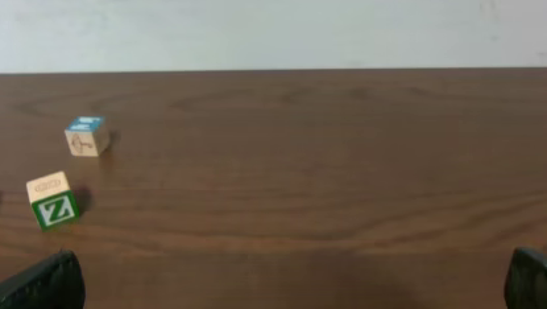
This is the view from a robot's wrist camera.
Input: Who's farther from the camera here, the point at (521, 94) or the point at (222, 277)?
Output: the point at (521, 94)
Input: Find the distance between the point at (327, 209) and the camera.
Output: 36.5 centimeters
Input: Quick one: depth of the point at (170, 31)?
Output: 57.8 centimeters
Input: Tell me the distance from the viewpoint to the point at (452, 192).
Output: 37.6 centimeters
